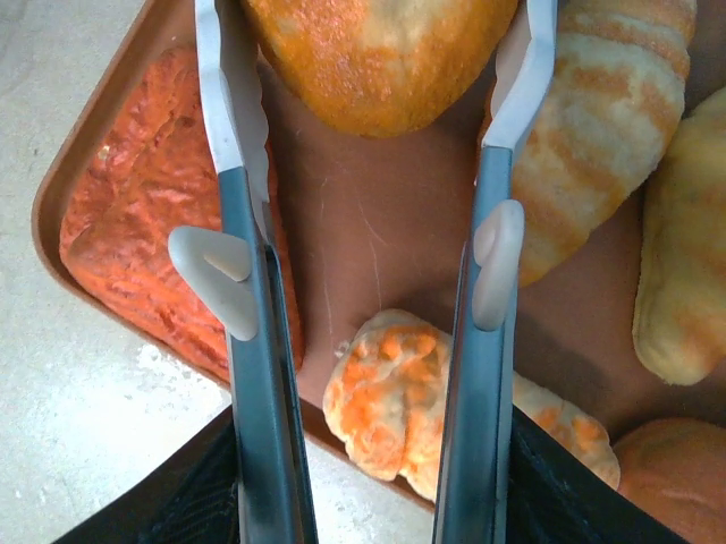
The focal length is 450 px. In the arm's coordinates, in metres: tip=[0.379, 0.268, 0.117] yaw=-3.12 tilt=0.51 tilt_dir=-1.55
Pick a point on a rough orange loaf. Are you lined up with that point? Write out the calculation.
Rough orange loaf: pixel (383, 401)
Going straight down, the gripper lands at: (371, 368)
Gap right in the image ~ 0.004 m
Gap up in the image ~ -0.012 m
Image right, in the arm's axes = (cos(yaw), sin(yaw)) = (cos(-3.12), sin(-3.12)) = (-1.000, -0.022)
Image up, in the arm's axes = (-sin(yaw), cos(yaw)) = (0.022, -1.000)
Move = gap right * image right + gap up * image up = 0.004 * (-1.000, -0.022) + (-0.012) * (0.022, -1.000) = (-0.004, 0.012) m
Goal = tip + move = (0.379, 0.268) + (-0.004, 0.012) = (0.375, 0.280) m
Distance to move = sqrt((-0.004)**2 + 0.012**2) = 0.013 m
Lined up (within 0.02 m)? 0.013 < 0.02, so yes
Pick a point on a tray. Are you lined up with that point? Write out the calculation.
Tray: pixel (377, 210)
Going straight down, the gripper lands at: (371, 368)
Gap right in the image ~ 0.002 m
Gap up in the image ~ 0.061 m
Image right, in the arm's axes = (cos(yaw), sin(yaw)) = (cos(-3.12), sin(-3.12)) = (-1.000, -0.022)
Image up, in the arm's axes = (-sin(yaw), cos(yaw)) = (0.022, -1.000)
Move = gap right * image right + gap up * image up = 0.002 * (-1.000, -0.022) + 0.061 * (0.022, -1.000) = (-0.001, -0.061) m
Goal = tip + move = (0.379, 0.268) + (-0.001, -0.061) = (0.378, 0.207) m
Distance to move = sqrt((-0.001)**2 + (-0.061)**2) = 0.061 m
Lined up (within 0.02 m)? 0.061 >= 0.02, so no
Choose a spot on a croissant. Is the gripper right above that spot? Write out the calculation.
Croissant: pixel (678, 320)
Going straight down, the gripper lands at: (371, 368)
Gap right in the image ~ 0.118 m
Gap up in the image ~ 0.013 m
Image right, in the arm's axes = (cos(yaw), sin(yaw)) = (cos(-3.12), sin(-3.12)) = (-1.000, -0.022)
Image up, in the arm's axes = (-sin(yaw), cos(yaw)) = (0.022, -1.000)
Move = gap right * image right + gap up * image up = 0.118 * (-1.000, -0.022) + 0.013 * (0.022, -1.000) = (-0.118, -0.016) m
Goal = tip + move = (0.379, 0.268) + (-0.118, -0.016) = (0.261, 0.252) m
Distance to move = sqrt((-0.118)**2 + (-0.016)**2) = 0.119 m
Lined up (within 0.02 m)? 0.119 >= 0.02, so no
